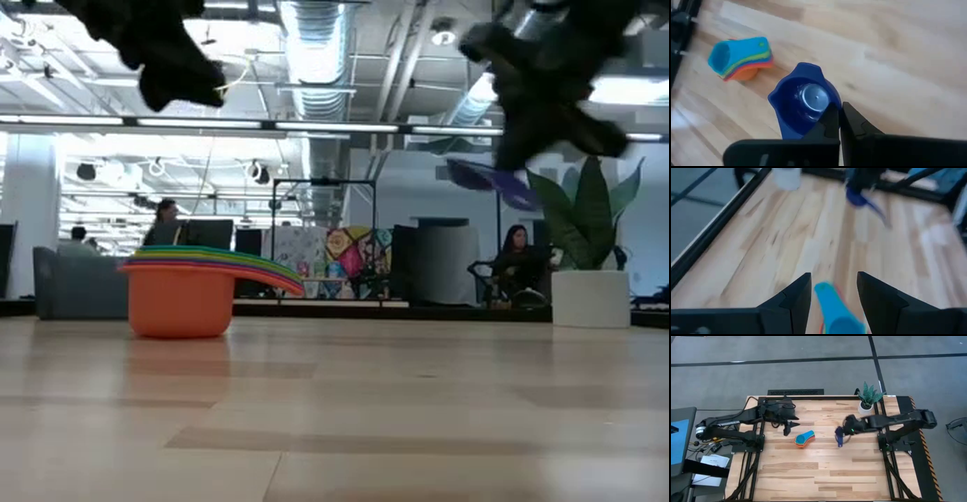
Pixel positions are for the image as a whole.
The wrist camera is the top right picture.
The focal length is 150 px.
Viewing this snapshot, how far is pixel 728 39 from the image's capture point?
0.395m

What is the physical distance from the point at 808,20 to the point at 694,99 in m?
0.407

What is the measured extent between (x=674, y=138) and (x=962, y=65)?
693mm

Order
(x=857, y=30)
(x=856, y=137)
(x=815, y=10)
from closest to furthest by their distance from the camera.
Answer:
(x=856, y=137) → (x=857, y=30) → (x=815, y=10)

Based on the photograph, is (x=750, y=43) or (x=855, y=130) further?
(x=750, y=43)

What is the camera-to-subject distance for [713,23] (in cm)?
43.1

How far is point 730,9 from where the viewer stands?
1.334ft

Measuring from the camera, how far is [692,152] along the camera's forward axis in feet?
1.320

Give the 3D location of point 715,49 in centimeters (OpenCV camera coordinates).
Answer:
(-20.7, -6.8, 29.1)

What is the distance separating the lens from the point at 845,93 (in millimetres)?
238

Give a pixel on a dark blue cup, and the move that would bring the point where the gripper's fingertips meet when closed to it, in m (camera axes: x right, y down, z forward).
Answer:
(802,99), offset (-0.025, -0.004, 0.020)

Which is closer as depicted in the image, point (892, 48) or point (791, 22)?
point (892, 48)

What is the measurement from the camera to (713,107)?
389 mm

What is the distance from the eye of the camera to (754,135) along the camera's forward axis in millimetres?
317

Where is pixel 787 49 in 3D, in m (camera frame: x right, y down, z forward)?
(-0.066, -0.071, 0.304)

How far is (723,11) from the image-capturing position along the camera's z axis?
0.418 metres

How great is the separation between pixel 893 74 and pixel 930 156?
0.196m

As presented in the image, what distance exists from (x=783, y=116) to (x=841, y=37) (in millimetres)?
184
